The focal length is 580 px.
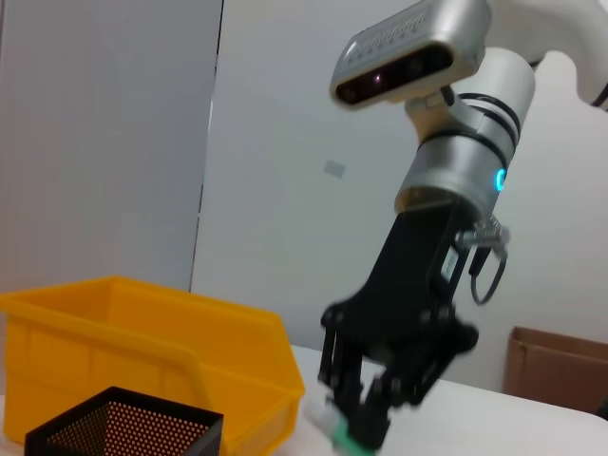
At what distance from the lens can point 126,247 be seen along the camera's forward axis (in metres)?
0.723

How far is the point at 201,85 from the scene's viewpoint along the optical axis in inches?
33.27

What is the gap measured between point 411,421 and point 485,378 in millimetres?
383

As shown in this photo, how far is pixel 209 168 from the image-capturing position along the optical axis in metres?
0.897

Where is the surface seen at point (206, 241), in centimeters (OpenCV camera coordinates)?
(-14.3, 1.7, 90.8)

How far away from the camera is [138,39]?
0.678 m

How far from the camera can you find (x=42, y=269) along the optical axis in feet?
1.912

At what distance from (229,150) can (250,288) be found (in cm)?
21.7

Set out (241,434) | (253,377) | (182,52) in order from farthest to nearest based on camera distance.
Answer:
1. (182,52)
2. (253,377)
3. (241,434)

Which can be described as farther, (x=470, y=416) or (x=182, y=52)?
(x=182, y=52)

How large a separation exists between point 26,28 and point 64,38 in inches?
1.94

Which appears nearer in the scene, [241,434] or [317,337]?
[241,434]

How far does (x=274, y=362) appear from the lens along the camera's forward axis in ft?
1.675

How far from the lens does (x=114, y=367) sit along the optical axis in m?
0.418

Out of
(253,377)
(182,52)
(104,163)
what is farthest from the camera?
(182,52)

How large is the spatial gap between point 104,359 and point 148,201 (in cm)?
36.5

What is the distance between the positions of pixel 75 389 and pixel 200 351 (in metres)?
0.126

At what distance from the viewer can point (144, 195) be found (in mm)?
743

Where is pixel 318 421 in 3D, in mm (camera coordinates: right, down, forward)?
(21, 193, 589)

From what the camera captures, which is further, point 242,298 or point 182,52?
point 242,298

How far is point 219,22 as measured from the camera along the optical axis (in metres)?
0.871

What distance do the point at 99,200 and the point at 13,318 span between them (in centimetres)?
23.4

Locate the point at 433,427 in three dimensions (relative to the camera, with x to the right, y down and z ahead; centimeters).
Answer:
(14.2, 20.6, 61.0)
